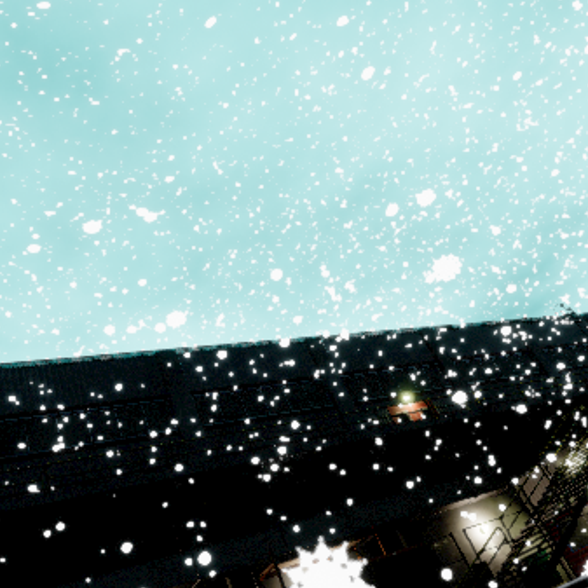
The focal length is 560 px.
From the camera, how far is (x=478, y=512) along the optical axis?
84.0ft

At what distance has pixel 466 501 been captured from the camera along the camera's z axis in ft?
81.0

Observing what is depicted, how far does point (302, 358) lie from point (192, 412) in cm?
711

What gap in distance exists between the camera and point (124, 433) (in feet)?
71.9

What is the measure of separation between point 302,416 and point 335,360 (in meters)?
4.44

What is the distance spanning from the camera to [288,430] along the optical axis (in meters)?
24.9

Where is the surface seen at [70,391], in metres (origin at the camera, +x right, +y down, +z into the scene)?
(-9.19, 4.18, 22.24)

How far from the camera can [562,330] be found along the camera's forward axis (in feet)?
129

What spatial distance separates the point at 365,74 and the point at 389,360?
24705 mm

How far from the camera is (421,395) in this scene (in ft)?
97.5

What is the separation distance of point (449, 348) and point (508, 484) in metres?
8.75

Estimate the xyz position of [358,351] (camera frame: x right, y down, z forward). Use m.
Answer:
(3.47, 3.41, 30.30)

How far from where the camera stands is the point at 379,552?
874 inches

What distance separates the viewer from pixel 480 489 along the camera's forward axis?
24858 mm

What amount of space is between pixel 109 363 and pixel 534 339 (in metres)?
27.5

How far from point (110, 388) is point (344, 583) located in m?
24.0

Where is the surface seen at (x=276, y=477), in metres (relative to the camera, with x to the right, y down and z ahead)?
(-0.75, 7.85, 22.59)

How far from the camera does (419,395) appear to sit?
29679 millimetres
